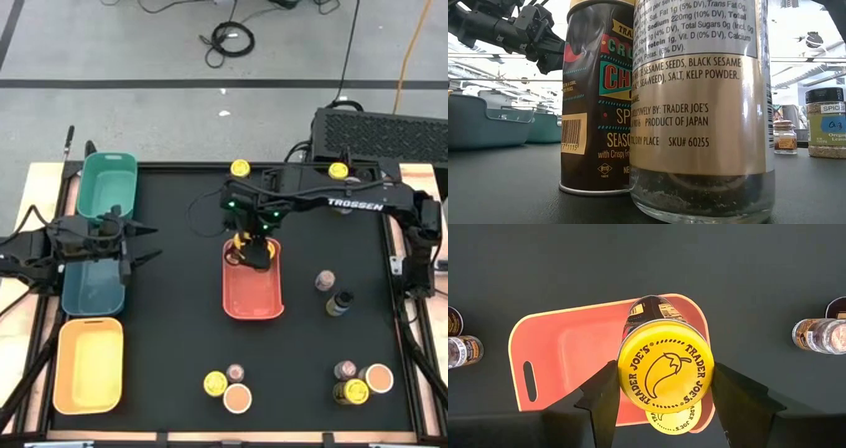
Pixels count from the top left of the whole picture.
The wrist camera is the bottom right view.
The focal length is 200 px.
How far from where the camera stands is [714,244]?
0.27 m

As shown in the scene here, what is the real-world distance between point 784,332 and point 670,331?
24.9 centimetres

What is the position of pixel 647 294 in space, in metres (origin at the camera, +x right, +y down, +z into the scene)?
(-0.001, -0.057, 0.276)

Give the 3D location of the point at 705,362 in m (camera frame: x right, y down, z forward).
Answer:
(0.027, 0.012, 0.095)

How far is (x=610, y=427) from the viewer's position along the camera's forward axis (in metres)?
0.08

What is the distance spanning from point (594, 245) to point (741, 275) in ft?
0.66

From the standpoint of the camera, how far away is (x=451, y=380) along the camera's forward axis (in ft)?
0.98

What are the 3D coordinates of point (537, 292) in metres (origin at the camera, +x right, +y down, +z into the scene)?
(-0.156, -0.062, 0.283)

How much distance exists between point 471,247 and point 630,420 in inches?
12.77

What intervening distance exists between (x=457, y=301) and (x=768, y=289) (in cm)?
44.0

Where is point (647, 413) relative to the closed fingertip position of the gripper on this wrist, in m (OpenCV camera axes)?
(-0.011, 0.047, 0.063)

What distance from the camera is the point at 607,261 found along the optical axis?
0.904 feet

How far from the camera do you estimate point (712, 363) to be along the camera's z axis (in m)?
0.10

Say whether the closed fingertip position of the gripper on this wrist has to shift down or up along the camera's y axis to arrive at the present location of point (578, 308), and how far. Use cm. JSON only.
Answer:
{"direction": "up", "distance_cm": 4.6}

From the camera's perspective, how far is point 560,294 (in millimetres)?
282

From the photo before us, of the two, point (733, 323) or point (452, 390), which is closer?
point (733, 323)

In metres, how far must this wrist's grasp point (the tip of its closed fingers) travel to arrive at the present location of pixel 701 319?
0.10

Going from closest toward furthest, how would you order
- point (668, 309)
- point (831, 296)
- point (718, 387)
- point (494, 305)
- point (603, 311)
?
1. point (718, 387)
2. point (668, 309)
3. point (603, 311)
4. point (831, 296)
5. point (494, 305)

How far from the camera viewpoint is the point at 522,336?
216 millimetres

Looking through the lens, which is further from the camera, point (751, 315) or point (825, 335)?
point (751, 315)

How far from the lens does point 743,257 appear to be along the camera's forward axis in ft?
0.87

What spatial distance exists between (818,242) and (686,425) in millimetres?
288

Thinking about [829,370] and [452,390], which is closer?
[829,370]

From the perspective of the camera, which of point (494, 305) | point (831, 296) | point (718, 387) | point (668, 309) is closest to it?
point (718, 387)

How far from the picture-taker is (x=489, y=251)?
282mm

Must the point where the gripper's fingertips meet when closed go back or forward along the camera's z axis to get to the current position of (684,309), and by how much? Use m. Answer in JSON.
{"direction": "forward", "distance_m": 0.101}

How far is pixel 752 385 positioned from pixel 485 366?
355 mm
